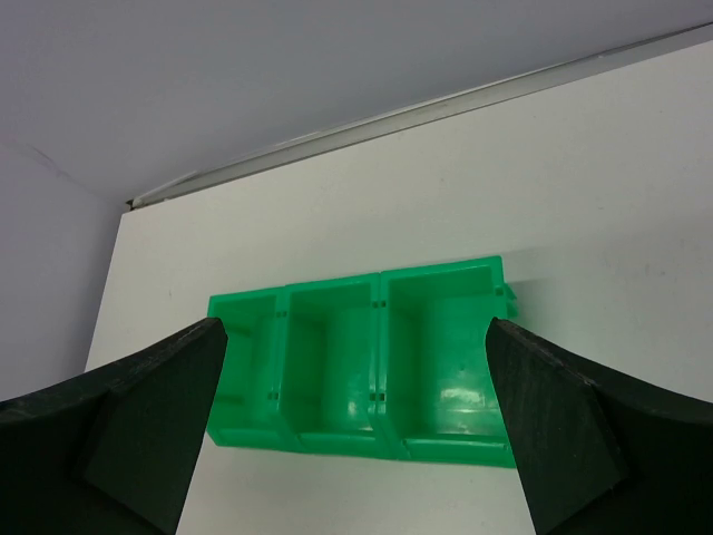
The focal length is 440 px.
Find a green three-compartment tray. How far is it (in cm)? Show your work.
Location: (399, 333)
Edge pixels: (361, 456), (362, 275)
Span in pixels = √((362 − 361)² + (456 − 275)²) = 181 px
Physical span ≈ 18.2 cm
Depth = focal length × physical span ÷ span in pixels = 440 × 18.2 ÷ 181 = 44.2 cm
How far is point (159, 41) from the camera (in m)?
0.522
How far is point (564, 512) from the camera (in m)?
0.092
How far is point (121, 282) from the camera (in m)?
0.807
